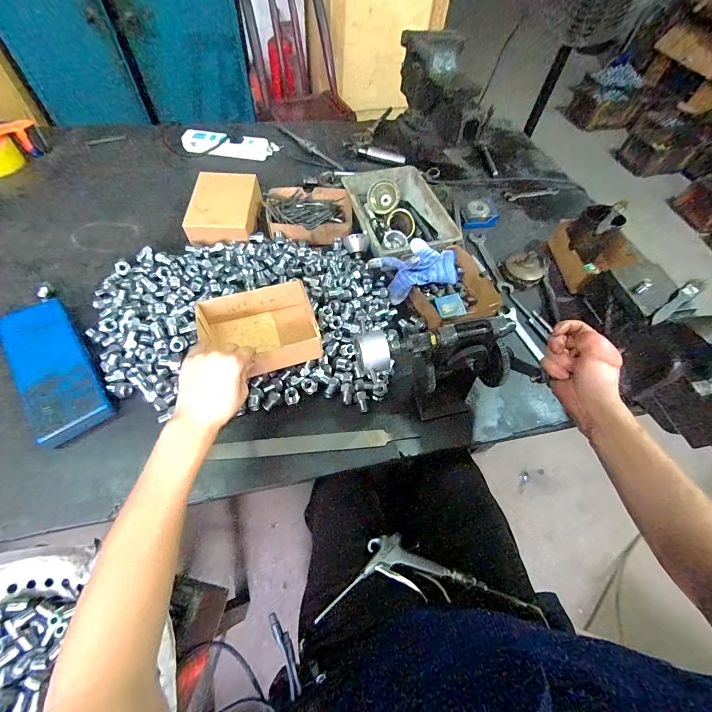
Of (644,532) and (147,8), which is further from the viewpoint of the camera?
(147,8)

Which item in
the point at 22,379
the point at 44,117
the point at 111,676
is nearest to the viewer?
the point at 111,676

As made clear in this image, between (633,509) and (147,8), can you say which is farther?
(147,8)

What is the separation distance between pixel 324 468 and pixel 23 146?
1017 mm

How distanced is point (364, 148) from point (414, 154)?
17.3cm

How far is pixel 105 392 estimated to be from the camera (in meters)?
0.481

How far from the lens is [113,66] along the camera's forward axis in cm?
162.0

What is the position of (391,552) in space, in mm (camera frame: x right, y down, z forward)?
(57, 316, 541)

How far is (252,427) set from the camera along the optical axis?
479 mm

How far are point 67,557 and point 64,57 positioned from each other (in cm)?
226.6

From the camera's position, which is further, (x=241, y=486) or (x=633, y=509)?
(x=241, y=486)

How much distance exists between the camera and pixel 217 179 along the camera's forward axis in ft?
2.275

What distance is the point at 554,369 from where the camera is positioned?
0.410 m

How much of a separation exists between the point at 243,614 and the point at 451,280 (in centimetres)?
92.8

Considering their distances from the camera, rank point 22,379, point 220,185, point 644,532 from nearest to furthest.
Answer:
point 644,532 < point 22,379 < point 220,185

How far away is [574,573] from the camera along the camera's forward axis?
96.3cm

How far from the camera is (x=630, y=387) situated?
0.569 meters

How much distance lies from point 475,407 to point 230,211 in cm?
58.5

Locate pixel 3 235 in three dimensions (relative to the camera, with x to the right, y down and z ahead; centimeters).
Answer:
(-69.6, -23.8, 66.5)

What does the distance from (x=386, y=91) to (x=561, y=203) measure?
153.7 centimetres

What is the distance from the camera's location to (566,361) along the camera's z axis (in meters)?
0.402

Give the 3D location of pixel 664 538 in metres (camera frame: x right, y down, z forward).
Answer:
(0.327, 0.194, 0.357)

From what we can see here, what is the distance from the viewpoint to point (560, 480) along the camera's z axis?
3.492 feet
